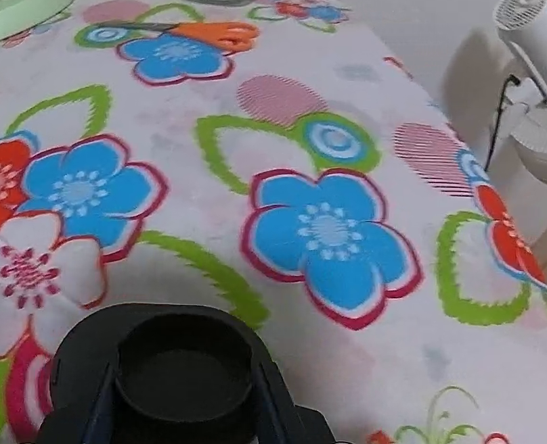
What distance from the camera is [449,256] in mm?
186

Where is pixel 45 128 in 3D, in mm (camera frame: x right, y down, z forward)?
(-121, -55, 199)

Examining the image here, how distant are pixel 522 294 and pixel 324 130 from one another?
0.448 feet

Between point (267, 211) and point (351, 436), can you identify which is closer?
point (351, 436)

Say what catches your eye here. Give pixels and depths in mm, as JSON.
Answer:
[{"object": "black round holder", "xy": [184, 372], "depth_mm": 113}]

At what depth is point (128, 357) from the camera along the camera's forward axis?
0.364 ft

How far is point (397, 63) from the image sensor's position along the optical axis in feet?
1.022

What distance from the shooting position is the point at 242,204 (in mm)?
182

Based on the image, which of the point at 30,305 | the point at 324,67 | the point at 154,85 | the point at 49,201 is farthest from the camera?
the point at 324,67

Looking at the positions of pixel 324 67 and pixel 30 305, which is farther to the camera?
pixel 324 67

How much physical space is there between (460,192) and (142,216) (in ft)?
0.555

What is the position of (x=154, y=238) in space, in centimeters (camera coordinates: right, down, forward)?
(-4.8, 0.7, 16.3)

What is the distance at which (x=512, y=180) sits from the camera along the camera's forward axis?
2.967ft

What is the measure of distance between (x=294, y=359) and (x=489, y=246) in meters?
0.125

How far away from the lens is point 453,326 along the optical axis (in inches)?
6.37

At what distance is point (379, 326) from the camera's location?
0.155 meters

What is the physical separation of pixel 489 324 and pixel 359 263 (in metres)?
0.068

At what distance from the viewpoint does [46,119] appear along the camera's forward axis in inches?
7.99
